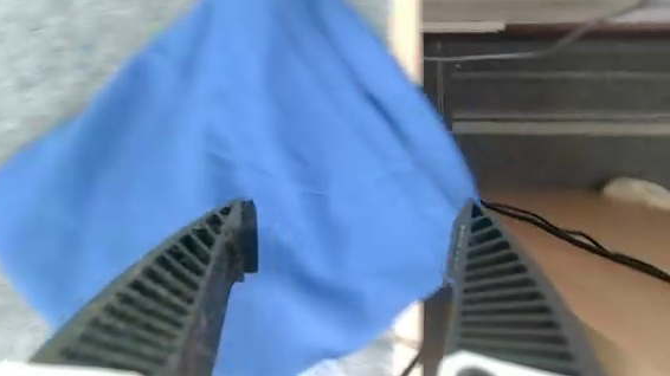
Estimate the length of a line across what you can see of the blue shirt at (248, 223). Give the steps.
Real span ~ 16.5 cm
Edges: (121, 70), (355, 350)
Apparent span = sqrt((355 - 121)**2 + (350 - 70)**2) = 365 px
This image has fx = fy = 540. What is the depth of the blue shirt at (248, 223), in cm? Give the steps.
Distance from the camera = focal length * real span / apparent span = 540 * 16.5 / 365 = 24.4 cm
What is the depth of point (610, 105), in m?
0.984
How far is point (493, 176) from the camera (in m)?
1.018
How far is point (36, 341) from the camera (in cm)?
26.6
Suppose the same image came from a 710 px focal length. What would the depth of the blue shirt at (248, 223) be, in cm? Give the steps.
Distance from the camera = focal length * real span / apparent span = 710 * 16.5 / 365 = 32.1 cm
